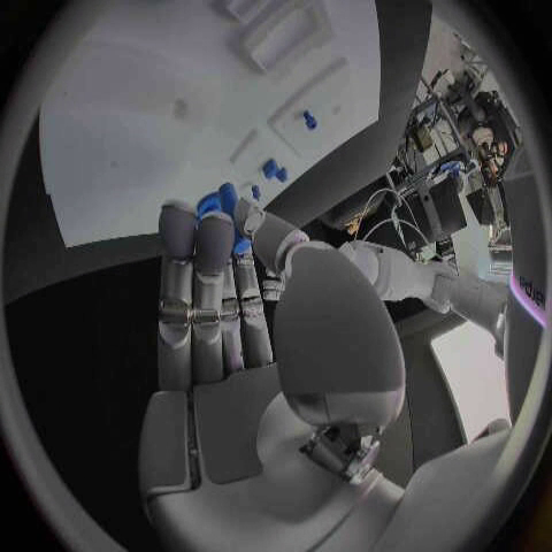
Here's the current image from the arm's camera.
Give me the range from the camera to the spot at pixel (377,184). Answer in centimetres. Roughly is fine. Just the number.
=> 104
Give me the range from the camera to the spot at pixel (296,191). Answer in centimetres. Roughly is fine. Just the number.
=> 38
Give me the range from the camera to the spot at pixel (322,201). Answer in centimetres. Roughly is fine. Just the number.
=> 54
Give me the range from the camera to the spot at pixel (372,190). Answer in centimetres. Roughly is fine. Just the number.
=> 108
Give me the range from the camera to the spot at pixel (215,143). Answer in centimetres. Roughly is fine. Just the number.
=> 15
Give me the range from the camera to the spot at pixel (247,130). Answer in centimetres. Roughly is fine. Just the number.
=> 15
